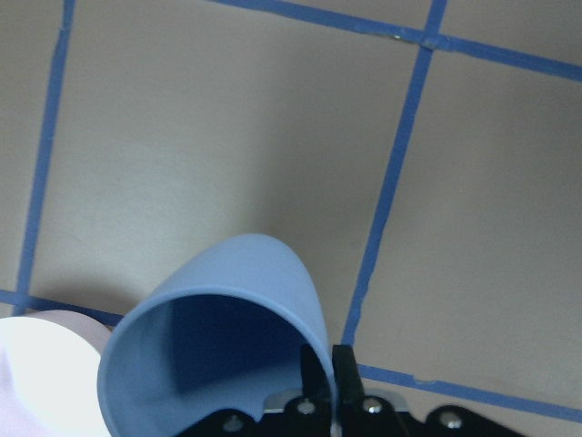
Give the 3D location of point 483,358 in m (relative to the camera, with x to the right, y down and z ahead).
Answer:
(0.141, 0.108, 0.325)

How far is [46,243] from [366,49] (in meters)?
0.269

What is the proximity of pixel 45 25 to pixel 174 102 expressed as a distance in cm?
10.0

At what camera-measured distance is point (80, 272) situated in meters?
0.317

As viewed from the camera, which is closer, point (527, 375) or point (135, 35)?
point (135, 35)

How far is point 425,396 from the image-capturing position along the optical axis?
330 mm

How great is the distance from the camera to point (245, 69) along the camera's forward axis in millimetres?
291

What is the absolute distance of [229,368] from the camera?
0.214 meters

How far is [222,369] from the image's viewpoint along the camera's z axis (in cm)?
21.2

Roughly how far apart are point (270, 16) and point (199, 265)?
19.1cm

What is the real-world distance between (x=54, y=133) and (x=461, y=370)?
1.139ft

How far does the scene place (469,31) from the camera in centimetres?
28.6

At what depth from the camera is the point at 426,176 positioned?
0.993ft

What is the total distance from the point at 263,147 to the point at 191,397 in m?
0.172

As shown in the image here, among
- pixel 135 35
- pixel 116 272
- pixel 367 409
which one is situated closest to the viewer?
pixel 367 409

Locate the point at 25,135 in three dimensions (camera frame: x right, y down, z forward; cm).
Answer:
(-19.3, -5.8, 30.0)

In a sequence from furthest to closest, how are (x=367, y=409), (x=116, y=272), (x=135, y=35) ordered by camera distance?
(x=116, y=272)
(x=135, y=35)
(x=367, y=409)

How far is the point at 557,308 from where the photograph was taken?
0.319 metres

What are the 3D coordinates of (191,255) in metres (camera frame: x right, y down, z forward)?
(-0.079, 0.028, 0.314)

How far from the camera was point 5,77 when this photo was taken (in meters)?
0.293

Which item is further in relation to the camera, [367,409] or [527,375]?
[527,375]

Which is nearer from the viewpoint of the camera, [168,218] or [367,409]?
[367,409]

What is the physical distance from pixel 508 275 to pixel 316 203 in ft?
0.501
